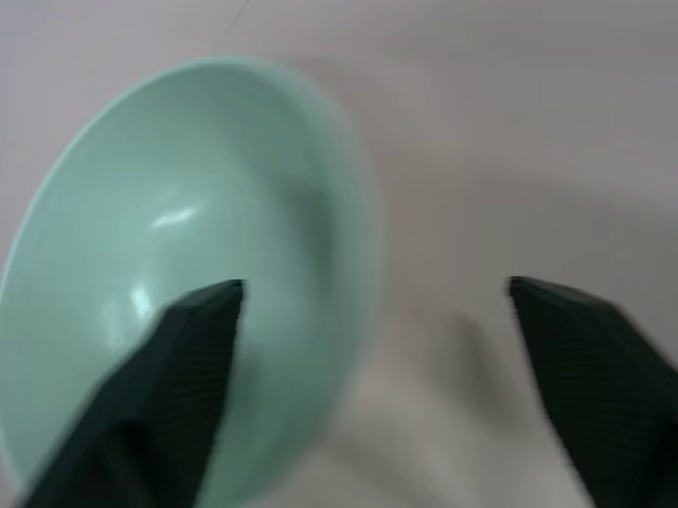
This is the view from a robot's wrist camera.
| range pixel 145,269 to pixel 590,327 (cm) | 16.7 |
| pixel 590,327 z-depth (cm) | 7.2 |
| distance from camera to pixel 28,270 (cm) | 17.4 |
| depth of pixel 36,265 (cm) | 17.5 |
